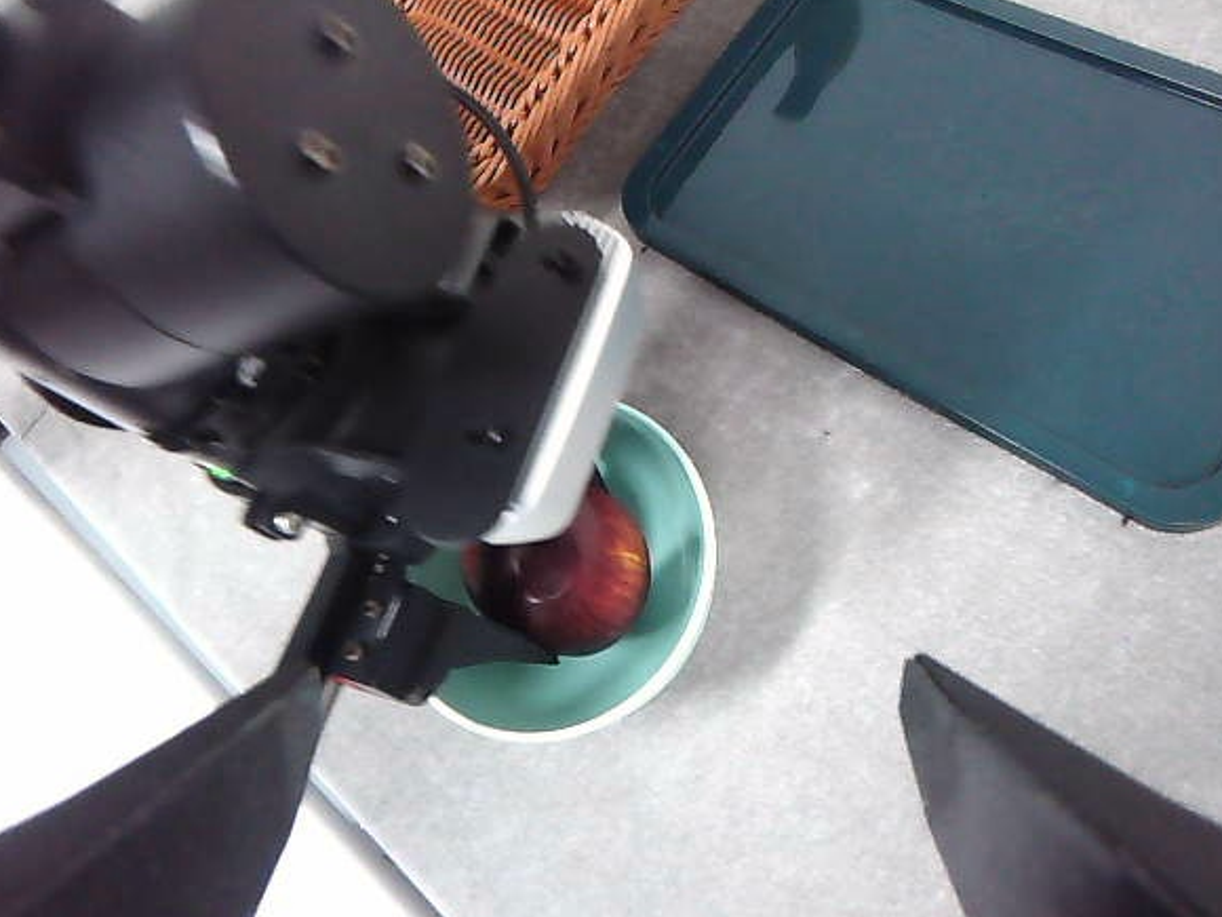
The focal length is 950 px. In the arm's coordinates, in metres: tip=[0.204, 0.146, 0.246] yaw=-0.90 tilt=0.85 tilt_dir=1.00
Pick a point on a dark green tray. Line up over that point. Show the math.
Dark green tray: at (974, 235)
Where the gripper would land: (838, 814)
Gap right in the picture ≈ 0.071 m
Gap up in the picture ≈ 0.205 m
Picture right, in the arm's axes = (cos(yaw), sin(yaw)) = (cos(-0.90), sin(-0.90)) = (0.622, -0.783)
Picture up, in the arm's axes = (-sin(yaw), cos(yaw)) = (0.783, 0.622)
Move = gap right * picture right + gap up * picture up = 0.071 * (0.622, -0.783) + 0.205 * (0.783, 0.622) = (0.205, 0.072) m
New position = tip + move = (0.204, 0.146) + (0.205, 0.072) = (0.409, 0.218) m
Length of the move = sqrt(0.205^2 + 0.072^2) = 0.217 m
Lined up before the move (within 0.02 m)? 0.217 >= 0.02, so no
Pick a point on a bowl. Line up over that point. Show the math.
Bowl: at (662, 496)
Where the gripper would land: (838, 814)
Gap right in the picture ≈ -0.046 m
Gap up in the picture ≈ 0.101 m
Picture right, in the arm's axes = (cos(yaw), sin(yaw)) = (cos(-0.90), sin(-0.90)) = (0.622, -0.783)
Picture up, in the arm's axes = (-sin(yaw), cos(yaw)) = (0.783, 0.622)
Move = gap right * picture right + gap up * picture up = -0.046 * (0.622, -0.783) + 0.101 * (0.783, 0.622) = (0.050, 0.099) m
New position = tip + move = (0.204, 0.146) + (0.050, 0.099) = (0.254, 0.245) m
Length of the move = sqrt(0.050^2 + 0.099^2) = 0.111 m
Lined up before the move (within 0.02 m)? 0.111 >= 0.02, so no
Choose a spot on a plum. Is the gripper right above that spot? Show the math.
Plum: at (563, 574)
Where the gripper would land: (838, 814)
Gap right in the picture ≈ -0.072 m
Gap up in the picture ≈ 0.069 m
Picture right, in the arm's axes = (cos(yaw), sin(yaw)) = (cos(-0.90), sin(-0.90)) = (0.622, -0.783)
Picture up, in the arm's axes = (-sin(yaw), cos(yaw)) = (0.783, 0.622)
Move = gap right * picture right + gap up * picture up = -0.072 * (0.622, -0.783) + 0.069 * (0.783, 0.622) = (0.009, 0.099) m
New position = tip + move = (0.204, 0.146) + (0.009, 0.099) = (0.213, 0.245) m
Length of the move = sqrt(0.009^2 + 0.099^2) = 0.099 m
Lined up (within 0.02 m)? 0.099 >= 0.02, so no
